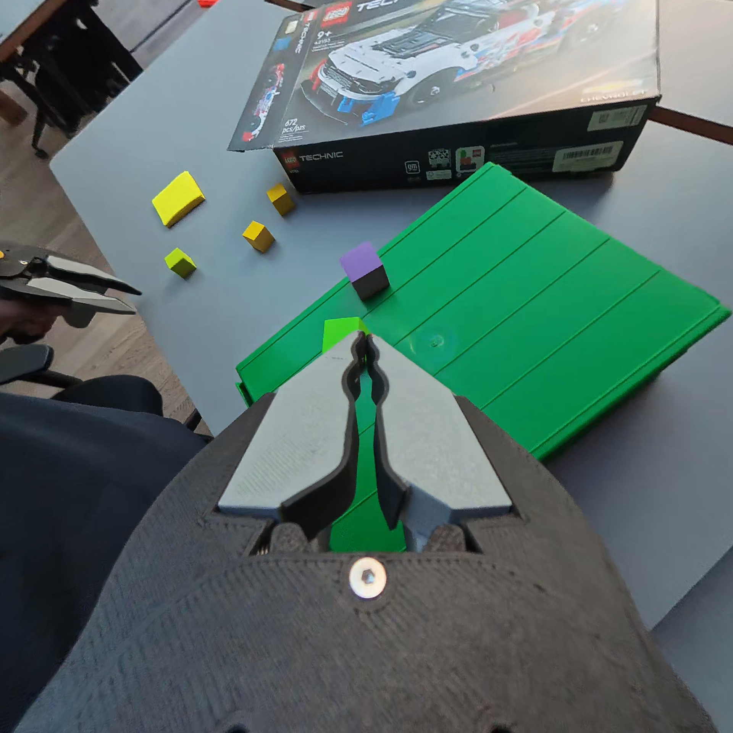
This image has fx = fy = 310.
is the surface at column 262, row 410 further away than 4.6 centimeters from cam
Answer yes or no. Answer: Yes
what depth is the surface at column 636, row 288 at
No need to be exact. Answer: About 7 inches
